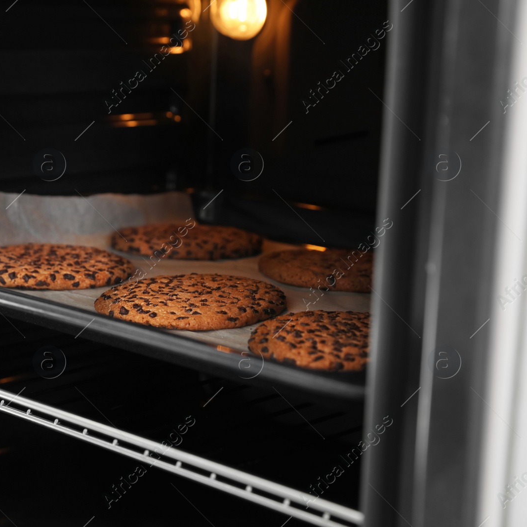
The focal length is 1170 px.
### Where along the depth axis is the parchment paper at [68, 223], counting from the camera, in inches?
~31.1 in

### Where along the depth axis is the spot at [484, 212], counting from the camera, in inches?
~15.8 in

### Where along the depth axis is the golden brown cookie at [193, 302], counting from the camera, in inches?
~24.9 in

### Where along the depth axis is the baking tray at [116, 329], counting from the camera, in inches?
~21.6 in

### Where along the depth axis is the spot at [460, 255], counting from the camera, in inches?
~15.9 in

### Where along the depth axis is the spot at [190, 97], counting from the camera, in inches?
~33.2 in

